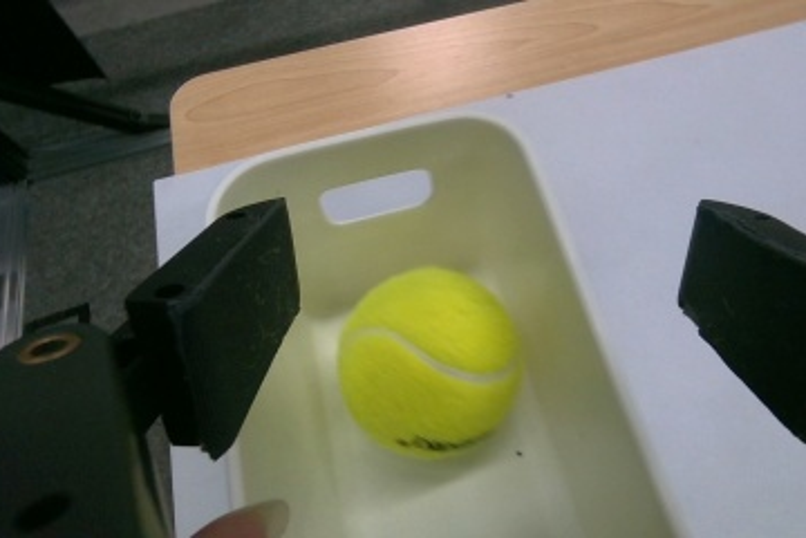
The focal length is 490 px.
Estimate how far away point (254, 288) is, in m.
0.083
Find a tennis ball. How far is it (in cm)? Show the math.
Position in the image: (428, 364)
Endpoints: (364, 298), (494, 428)
Size in pixels = √((494 − 364)² + (428 − 298)²) = 184 px
Actual size ≈ 6.6 cm
Depth = focal length × actual size / size in pixels = 490 × 6.6 / 184 = 17.6 cm
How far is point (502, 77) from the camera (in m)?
0.322
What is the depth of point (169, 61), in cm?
124.7
